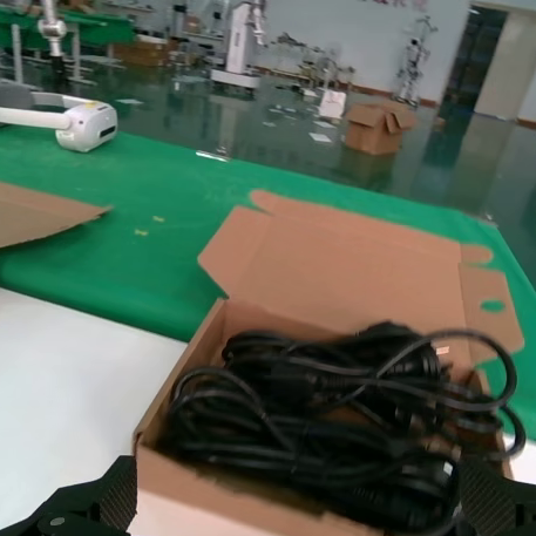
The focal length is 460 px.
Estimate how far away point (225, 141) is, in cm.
379.9
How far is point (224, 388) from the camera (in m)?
0.32
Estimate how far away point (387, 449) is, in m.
0.31
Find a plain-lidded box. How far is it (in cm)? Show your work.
Pixel: (379, 123)
Edge pixels: (348, 127), (413, 127)
Span in pixels = 413 - 348 = 65 px
True span: about 57.8 cm
Distance = focal length * true span / span in pixels = 460 * 57.8 / 65 = 409.0 cm
